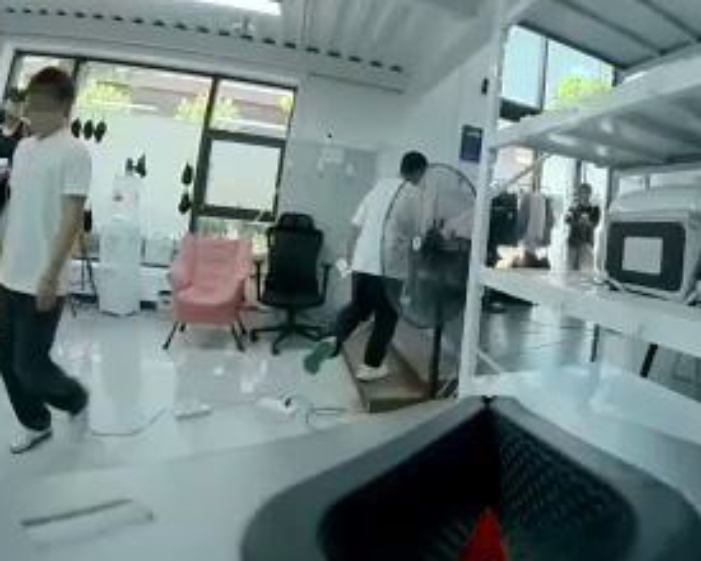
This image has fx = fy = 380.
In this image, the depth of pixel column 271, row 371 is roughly 299 centimetres.
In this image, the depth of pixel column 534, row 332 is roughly 347 centimetres.
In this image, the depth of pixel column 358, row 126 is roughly 416 centimetres.
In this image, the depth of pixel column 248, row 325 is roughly 380 centimetres.
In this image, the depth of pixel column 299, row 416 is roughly 234 centimetres.
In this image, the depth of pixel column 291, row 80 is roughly 416 centimetres.
